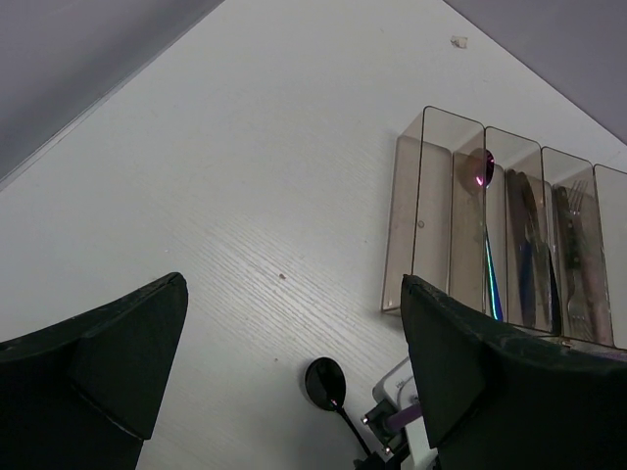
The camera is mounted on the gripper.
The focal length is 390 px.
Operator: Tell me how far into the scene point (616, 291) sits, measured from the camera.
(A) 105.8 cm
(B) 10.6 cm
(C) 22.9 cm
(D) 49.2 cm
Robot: D
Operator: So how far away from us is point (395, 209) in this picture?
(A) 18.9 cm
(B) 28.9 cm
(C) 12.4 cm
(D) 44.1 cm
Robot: D
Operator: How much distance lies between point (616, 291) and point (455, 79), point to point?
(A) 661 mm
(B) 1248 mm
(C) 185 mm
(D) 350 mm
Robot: D
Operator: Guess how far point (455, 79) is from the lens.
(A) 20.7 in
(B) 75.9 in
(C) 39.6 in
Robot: A
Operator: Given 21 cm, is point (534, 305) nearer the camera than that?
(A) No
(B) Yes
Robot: A
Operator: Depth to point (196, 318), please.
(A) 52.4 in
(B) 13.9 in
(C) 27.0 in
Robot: B
